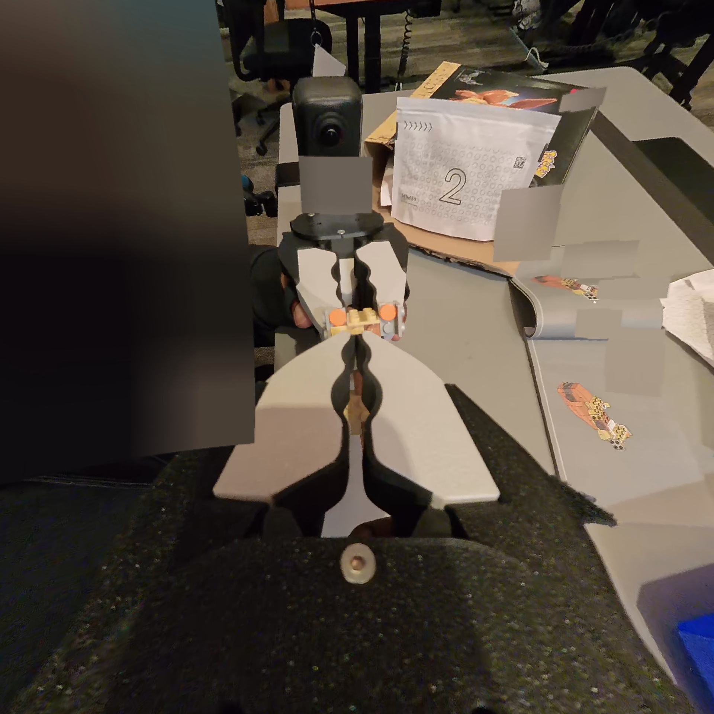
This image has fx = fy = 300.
Q1. In terms of distance to the camera, which is greater: the surface at x=615, y=42 or the surface at x=345, y=470?
A1. The surface at x=615, y=42.

Q2. depth from camera for the surface at x=285, y=589
Roughly is fine.
A2. 5cm.

Q3. closer one? the surface at x=653, y=35 / the surface at x=669, y=1
A3. The surface at x=669, y=1.

Q4. Report the depth value at the surface at x=156, y=496. Roughly is fine.
A4. 6cm.

Q5. what depth is the surface at x=700, y=409 at
Roughly is fine.
A5. 30cm.

Q6. Estimate how far the surface at x=700, y=409 lies from the surface at x=285, y=589 in the physical scene. Roughly is fine.
A6. 44cm.

